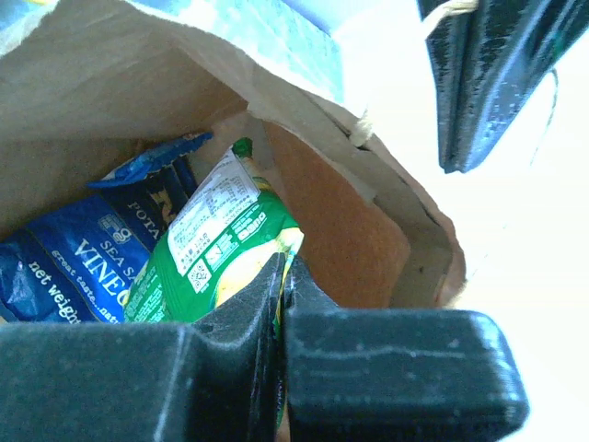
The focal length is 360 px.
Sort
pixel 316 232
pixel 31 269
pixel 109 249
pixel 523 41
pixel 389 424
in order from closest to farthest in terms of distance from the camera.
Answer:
pixel 389 424
pixel 523 41
pixel 31 269
pixel 109 249
pixel 316 232

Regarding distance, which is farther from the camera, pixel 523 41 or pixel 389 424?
pixel 523 41

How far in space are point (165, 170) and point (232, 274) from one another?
0.249 meters

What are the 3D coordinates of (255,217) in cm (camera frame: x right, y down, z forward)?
(-2.1, 0.0, 16.5)

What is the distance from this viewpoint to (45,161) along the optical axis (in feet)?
0.850

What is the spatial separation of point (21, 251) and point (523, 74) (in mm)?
296

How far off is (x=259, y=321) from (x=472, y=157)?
91 millimetres

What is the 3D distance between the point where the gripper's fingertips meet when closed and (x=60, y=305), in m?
0.194

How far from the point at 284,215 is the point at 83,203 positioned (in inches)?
8.72

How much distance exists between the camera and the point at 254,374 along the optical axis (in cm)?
5.4

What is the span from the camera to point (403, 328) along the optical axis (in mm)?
33

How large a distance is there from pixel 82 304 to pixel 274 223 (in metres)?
0.188

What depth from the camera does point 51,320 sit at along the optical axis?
240mm

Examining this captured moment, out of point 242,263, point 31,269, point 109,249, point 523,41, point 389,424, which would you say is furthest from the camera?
point 109,249

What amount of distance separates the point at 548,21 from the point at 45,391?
0.482 feet

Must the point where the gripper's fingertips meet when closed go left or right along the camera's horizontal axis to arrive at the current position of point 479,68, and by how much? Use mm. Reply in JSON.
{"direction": "right", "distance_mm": 55}

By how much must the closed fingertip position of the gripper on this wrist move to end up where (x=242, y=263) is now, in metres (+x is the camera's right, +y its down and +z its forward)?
(-0.023, 0.003, 0.008)

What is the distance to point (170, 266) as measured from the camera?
0.188 metres

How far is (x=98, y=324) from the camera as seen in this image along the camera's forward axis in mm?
34

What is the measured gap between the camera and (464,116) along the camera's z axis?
0.115m

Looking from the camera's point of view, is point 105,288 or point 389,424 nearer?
point 389,424

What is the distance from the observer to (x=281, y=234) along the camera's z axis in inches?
5.98

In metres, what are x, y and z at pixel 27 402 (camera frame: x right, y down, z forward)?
(-0.022, 0.015, 0.029)

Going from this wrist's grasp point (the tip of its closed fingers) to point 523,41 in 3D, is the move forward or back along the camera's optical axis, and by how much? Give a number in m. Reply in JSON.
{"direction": "back", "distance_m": 0.050}

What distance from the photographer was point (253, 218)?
16.5cm

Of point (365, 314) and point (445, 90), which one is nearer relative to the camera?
point (365, 314)

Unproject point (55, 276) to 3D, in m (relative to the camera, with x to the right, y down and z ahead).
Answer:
(-0.171, 0.041, 0.249)
